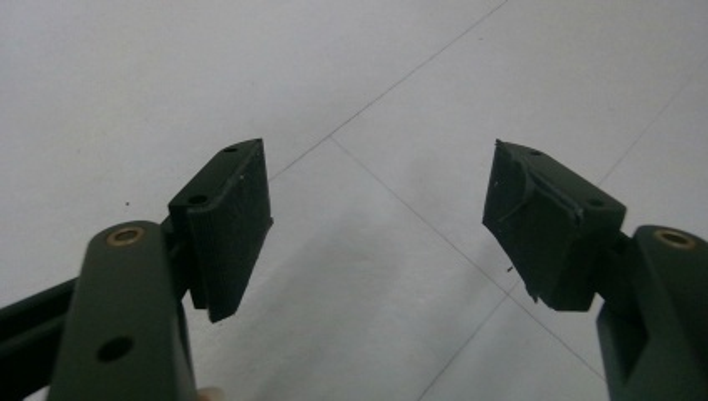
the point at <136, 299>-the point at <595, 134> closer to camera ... the point at <136, 299>
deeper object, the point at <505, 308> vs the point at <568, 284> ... the point at <505, 308>
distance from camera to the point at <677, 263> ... 6.2cm
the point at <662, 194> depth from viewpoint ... 14.2cm
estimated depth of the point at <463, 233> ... 13.6cm
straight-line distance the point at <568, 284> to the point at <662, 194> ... 10.0cm
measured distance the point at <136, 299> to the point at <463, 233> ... 10.8cm
